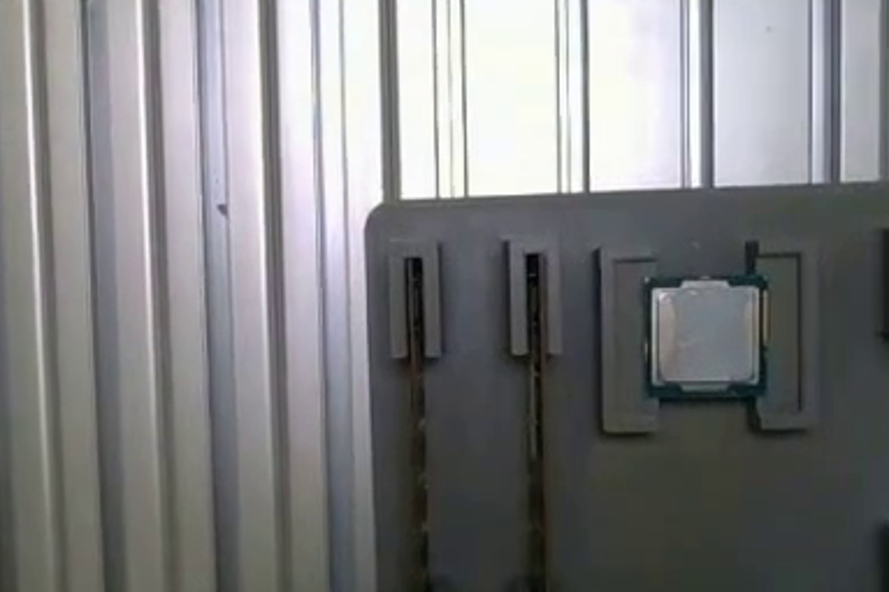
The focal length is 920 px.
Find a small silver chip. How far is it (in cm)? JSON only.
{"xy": [704, 319], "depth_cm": 27.6}
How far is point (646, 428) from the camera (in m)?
0.283
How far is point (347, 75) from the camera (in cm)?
30.0
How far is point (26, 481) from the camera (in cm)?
31.8
